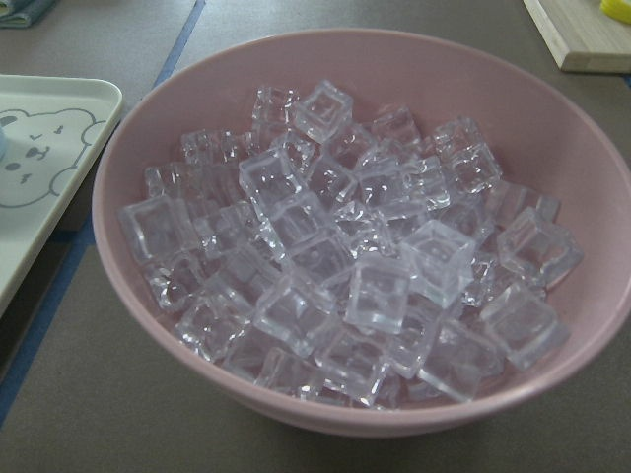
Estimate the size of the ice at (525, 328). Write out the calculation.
True size ≈ 2.7 cm
Edges: (500, 297), (545, 353)
Apparent size = √((545 − 500)² + (353 − 297)²) = 72 px
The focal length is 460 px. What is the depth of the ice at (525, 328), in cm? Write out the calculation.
Depth = focal length × true size ÷ apparent size = 460 × 2.7 ÷ 72 = 17.2 cm
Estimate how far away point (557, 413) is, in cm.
20.8
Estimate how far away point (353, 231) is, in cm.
20.3
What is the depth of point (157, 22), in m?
0.449
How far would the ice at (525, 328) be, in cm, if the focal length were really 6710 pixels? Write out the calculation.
Depth = focal length × true size ÷ apparent size = 6710 × 2.7 ÷ 72 = 251.6 cm
